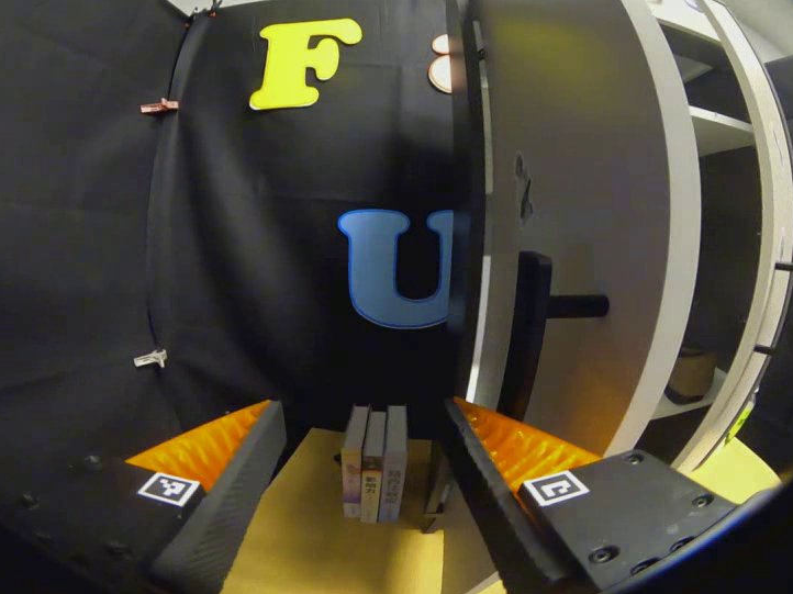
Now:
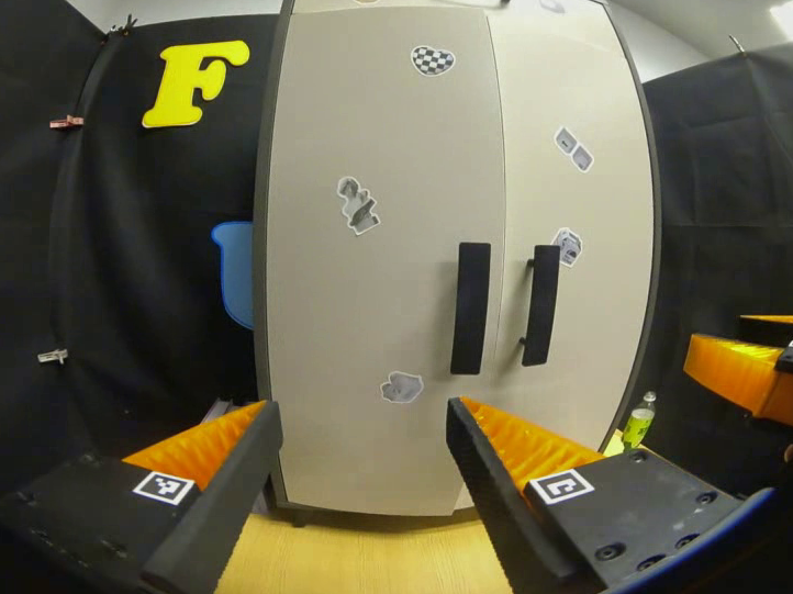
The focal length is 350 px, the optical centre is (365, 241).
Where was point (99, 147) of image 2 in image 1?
[199, 132]
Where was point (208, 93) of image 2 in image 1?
[322, 73]
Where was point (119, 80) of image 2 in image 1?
[214, 61]
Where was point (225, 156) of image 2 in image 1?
[347, 140]
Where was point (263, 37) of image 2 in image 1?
[373, 15]
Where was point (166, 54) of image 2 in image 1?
[266, 33]
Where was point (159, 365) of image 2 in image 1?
[273, 365]
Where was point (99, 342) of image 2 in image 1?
[204, 342]
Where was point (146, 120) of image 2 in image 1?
[254, 101]
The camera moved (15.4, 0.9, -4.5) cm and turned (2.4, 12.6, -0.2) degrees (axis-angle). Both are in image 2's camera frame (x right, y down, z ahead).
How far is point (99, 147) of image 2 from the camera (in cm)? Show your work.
Match in image 1: (199, 132)
Lens distortion: too large to triangulate
Depth by eye ≈ 75.7 cm
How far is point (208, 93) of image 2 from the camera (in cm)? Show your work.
Match in image 1: (322, 73)
Lens distortion: too large to triangulate
Depth by eye ≈ 85.6 cm
